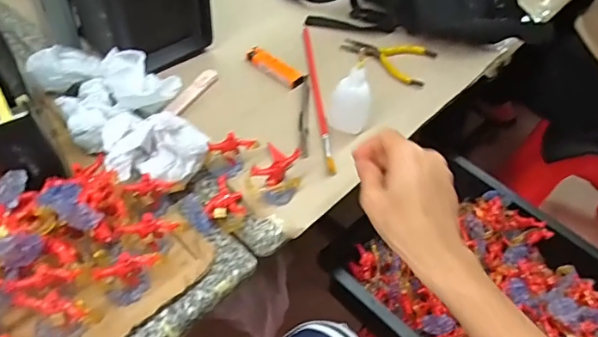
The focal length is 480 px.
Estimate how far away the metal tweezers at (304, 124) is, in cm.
56.2
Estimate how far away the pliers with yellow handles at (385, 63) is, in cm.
64.4
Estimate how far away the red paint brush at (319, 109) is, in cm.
59.4
